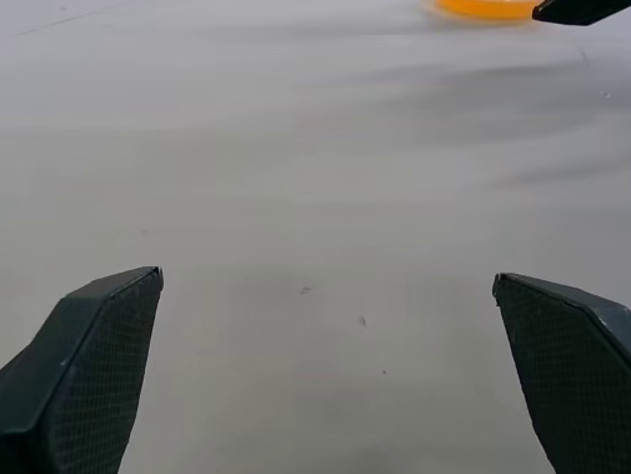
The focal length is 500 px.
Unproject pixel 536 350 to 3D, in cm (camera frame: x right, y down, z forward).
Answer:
(3.9, 2.0, 8.6)

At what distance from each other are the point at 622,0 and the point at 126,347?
27.5 cm

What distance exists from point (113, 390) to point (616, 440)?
0.230ft

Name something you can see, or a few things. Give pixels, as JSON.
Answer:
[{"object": "orange liquid", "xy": [492, 3]}]

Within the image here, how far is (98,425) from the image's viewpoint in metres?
0.066

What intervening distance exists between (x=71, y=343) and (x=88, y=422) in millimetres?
11

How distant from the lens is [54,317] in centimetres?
6.9

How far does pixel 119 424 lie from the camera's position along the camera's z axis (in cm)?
7.3

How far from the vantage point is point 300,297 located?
145 millimetres

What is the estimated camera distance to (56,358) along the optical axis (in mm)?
61

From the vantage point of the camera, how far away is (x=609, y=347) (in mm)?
68

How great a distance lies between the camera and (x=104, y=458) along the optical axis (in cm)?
6.7

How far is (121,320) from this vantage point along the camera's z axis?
76 millimetres

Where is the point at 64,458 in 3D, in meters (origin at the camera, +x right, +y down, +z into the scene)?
(-0.031, 0.027, 0.057)

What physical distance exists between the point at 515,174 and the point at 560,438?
0.155 metres
